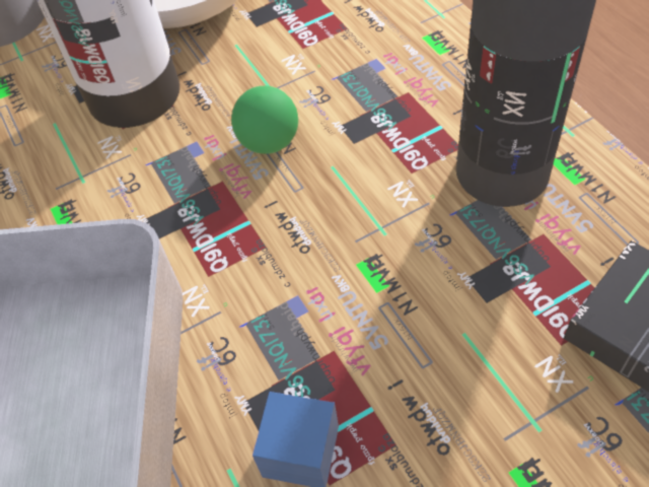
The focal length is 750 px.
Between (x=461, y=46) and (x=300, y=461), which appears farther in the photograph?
(x=461, y=46)

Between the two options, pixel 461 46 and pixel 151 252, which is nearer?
pixel 151 252

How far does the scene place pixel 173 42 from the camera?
740 mm

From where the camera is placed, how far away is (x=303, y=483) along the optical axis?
0.48 metres

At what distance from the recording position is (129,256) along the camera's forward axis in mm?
558

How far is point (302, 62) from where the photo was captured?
2.323 ft

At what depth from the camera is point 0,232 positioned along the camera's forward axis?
1.734 ft

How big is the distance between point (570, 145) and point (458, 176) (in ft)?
0.33

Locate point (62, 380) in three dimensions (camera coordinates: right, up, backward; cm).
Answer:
(-18.7, -9.8, -53.3)

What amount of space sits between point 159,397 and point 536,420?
0.808ft

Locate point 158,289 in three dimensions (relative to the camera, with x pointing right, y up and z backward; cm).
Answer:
(-11.1, -3.1, -49.9)

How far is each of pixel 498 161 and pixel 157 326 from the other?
0.890ft

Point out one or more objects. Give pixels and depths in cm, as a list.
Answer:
- ball [265, 120]: 60.1 cm
- block [296, 439]: 45.4 cm

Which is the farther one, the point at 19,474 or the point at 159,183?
the point at 159,183

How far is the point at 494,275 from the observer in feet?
1.83

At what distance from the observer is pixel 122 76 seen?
62.9 centimetres

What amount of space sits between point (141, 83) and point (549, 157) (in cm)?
34.4

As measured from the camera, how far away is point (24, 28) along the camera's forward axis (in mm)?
758
